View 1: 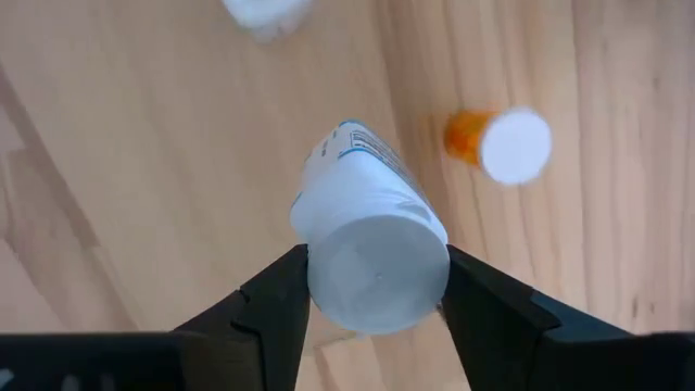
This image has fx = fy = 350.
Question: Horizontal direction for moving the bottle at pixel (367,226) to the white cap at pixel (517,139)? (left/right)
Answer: right

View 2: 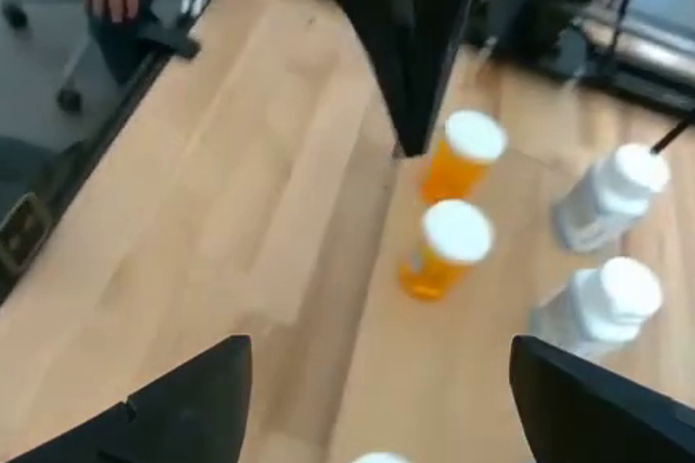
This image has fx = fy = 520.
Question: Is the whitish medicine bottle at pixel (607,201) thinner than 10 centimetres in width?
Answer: yes

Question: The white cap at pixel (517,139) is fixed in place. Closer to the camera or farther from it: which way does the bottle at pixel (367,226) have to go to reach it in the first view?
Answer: farther

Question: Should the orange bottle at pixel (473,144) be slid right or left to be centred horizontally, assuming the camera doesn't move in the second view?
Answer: left

